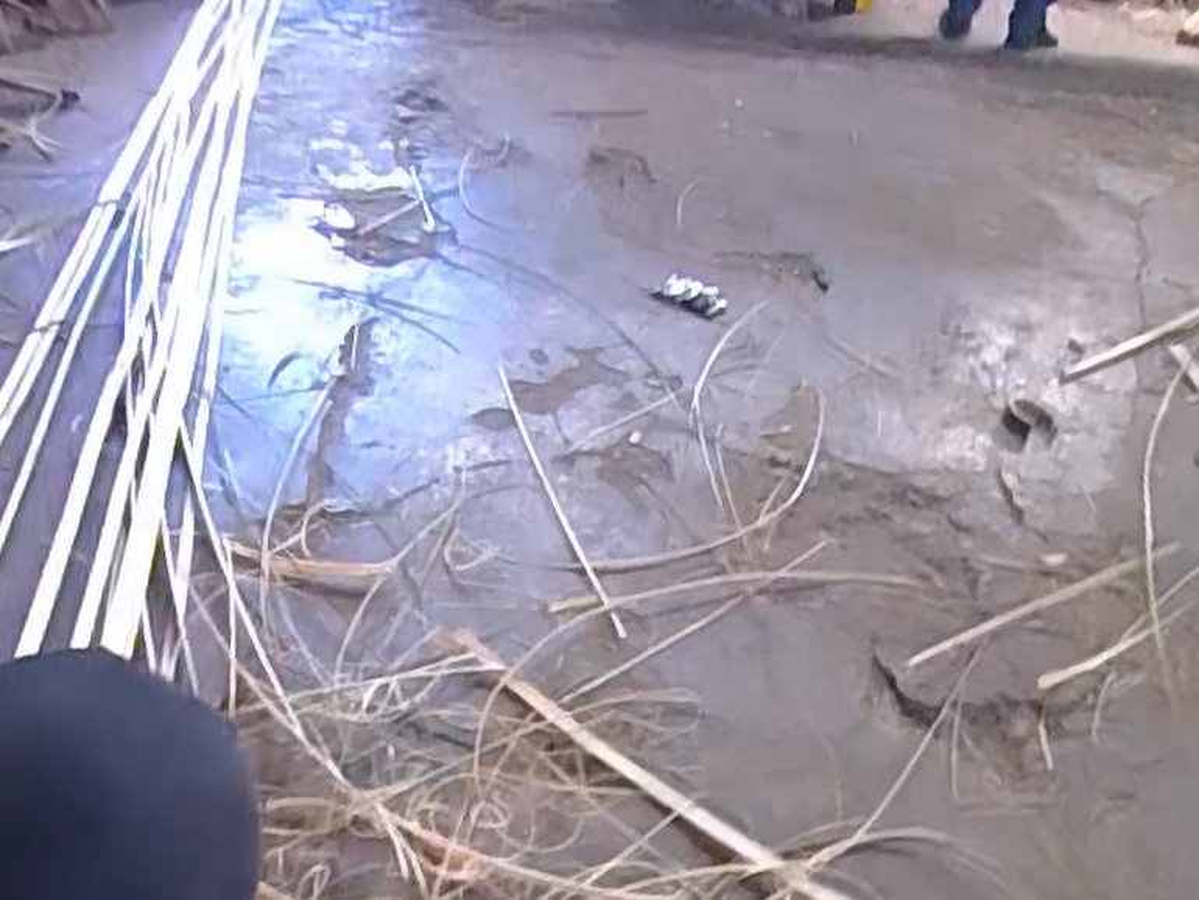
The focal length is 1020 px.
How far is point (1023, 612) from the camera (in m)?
0.96
